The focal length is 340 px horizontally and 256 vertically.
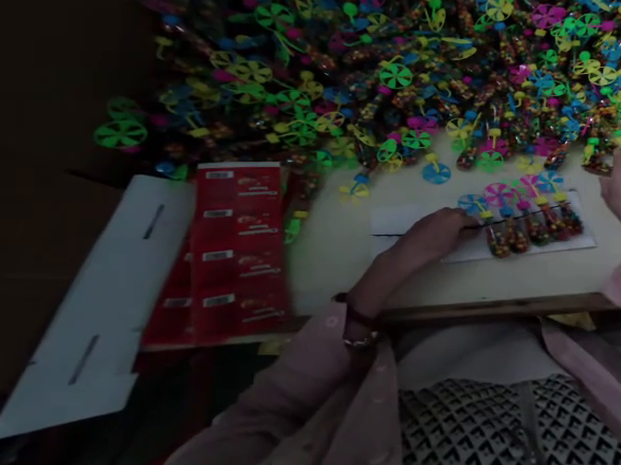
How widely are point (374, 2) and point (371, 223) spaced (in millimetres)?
397

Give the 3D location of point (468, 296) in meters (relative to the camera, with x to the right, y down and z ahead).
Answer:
(0.186, 0.117, 0.425)

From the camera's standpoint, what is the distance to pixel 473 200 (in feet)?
1.393

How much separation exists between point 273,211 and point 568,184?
0.416 meters

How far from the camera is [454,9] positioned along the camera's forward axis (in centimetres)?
40.6

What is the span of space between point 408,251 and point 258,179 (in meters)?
0.241

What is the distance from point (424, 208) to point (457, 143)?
0.148m

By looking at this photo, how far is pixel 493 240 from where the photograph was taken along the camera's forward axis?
15.57 inches

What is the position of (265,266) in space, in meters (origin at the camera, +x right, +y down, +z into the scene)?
(-0.046, 0.052, 0.506)

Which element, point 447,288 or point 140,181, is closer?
point 447,288

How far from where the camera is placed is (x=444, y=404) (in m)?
0.265

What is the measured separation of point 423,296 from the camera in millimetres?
412

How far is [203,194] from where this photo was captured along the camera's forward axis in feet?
1.675

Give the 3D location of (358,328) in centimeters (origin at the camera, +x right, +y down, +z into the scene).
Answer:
(4.7, 12.2, 37.6)

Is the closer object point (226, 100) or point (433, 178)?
point (433, 178)

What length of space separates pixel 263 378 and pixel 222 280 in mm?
157

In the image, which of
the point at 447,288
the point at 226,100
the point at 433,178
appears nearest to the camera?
the point at 447,288

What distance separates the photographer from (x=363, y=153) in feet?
1.627

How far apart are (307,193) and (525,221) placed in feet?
1.003

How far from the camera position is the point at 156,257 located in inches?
21.46

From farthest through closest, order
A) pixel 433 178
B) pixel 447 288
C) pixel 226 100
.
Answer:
pixel 226 100, pixel 433 178, pixel 447 288

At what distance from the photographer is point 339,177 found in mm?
517

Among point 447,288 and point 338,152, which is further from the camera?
point 338,152
